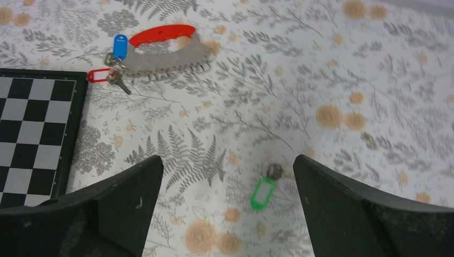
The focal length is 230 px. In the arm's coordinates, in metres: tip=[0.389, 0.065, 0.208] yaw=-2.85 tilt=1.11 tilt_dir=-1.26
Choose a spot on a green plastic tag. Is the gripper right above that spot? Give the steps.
Green plastic tag: pixel (265, 187)
Spot straight below the gripper: (236, 175)
Gap right in the image ≈ 0.043 m
Gap up in the image ≈ -0.019 m
Image right, in the arm's axes = (cos(yaw), sin(yaw)) = (cos(-2.85), sin(-2.85)) = (-0.958, -0.287)
Image up, in the arm's axes = (-sin(yaw), cos(yaw)) = (0.287, -0.958)
Move = gap right × image right + gap up × image up = 0.043 × (-0.958, -0.287) + (-0.019) × (0.287, -0.958) = (-0.047, 0.006) m
Goal = tip + move = (0.389, 0.065) + (-0.047, 0.006) = (0.342, 0.071) m
Distance to move = √((-0.047)² + 0.006²) = 0.047 m
Lined up (within 0.02 m)? 0.047 ≥ 0.02, so no
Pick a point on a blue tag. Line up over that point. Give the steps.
Blue tag: pixel (120, 41)
Spot straight below the gripper: (236, 175)
Gap right in the image ≈ -0.198 m
Gap up in the image ≈ 0.230 m
Image right, in the arm's axes = (cos(yaw), sin(yaw)) = (cos(-2.85), sin(-2.85)) = (-0.958, -0.287)
Image up, in the arm's axes = (-sin(yaw), cos(yaw)) = (0.287, -0.958)
Move = gap right × image right + gap up × image up = -0.198 × (-0.958, -0.287) + 0.230 × (0.287, -0.958) = (0.256, -0.164) m
Goal = tip + move = (0.389, 0.065) + (0.256, -0.164) = (0.645, -0.099) m
Distance to move = √(0.256² + (-0.164)²) = 0.304 m
Lined up to begin with (within 0.02 m)? 0.304 ≥ 0.02, so no
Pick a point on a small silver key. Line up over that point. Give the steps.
Small silver key: pixel (114, 76)
Spot straight below the gripper: (236, 175)
Gap right in the image ≈ -0.204 m
Gap up in the image ≈ 0.165 m
Image right, in the arm's axes = (cos(yaw), sin(yaw)) = (cos(-2.85), sin(-2.85)) = (-0.958, -0.287)
Image up, in the arm's axes = (-sin(yaw), cos(yaw)) = (0.287, -0.958)
Move = gap right × image right + gap up × image up = -0.204 × (-0.958, -0.287) + 0.165 × (0.287, -0.958) = (0.243, -0.100) m
Goal = tip + move = (0.389, 0.065) + (0.243, -0.100) = (0.632, -0.035) m
Distance to move = √(0.243² + (-0.100)²) = 0.263 m
Lined up to begin with (within 0.02 m)? 0.263 ≥ 0.02, so no
